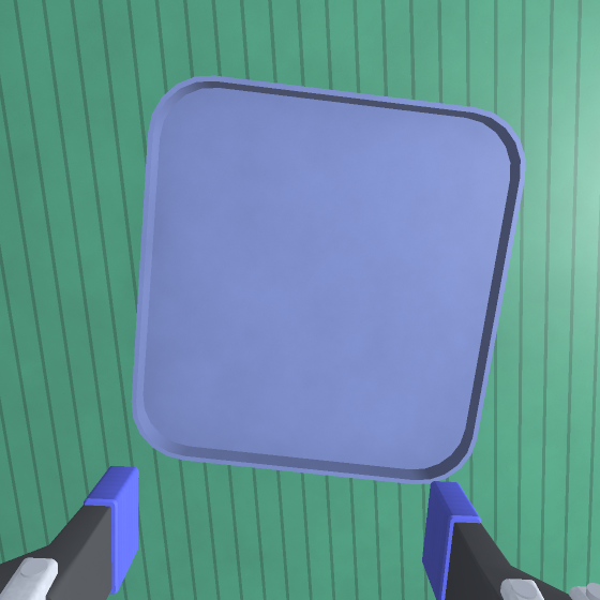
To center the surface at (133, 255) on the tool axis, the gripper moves 5 inches to the left and 2 inches up.
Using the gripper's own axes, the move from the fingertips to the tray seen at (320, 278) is 1 inch to the right, 2 inches up and 9 inches forward.
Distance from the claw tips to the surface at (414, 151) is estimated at 11 inches.
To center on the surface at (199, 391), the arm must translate left.
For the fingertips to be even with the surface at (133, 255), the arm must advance 9 inches.
